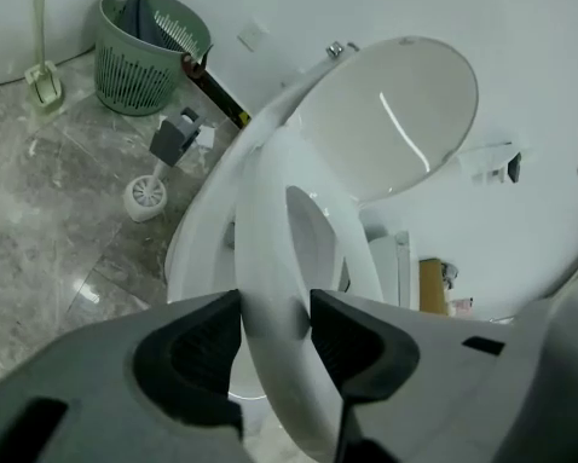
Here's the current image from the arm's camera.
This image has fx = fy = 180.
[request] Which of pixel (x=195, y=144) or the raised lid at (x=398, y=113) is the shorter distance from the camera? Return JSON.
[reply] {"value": "raised lid at (x=398, y=113)"}
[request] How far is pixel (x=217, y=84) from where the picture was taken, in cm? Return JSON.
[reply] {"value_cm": 62.0}
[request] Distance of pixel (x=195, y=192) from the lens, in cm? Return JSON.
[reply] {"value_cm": 60.6}
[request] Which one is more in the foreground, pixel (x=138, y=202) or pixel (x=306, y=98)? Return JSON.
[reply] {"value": "pixel (x=306, y=98)"}
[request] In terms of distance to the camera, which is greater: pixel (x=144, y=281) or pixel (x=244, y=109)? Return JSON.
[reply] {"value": "pixel (x=244, y=109)"}
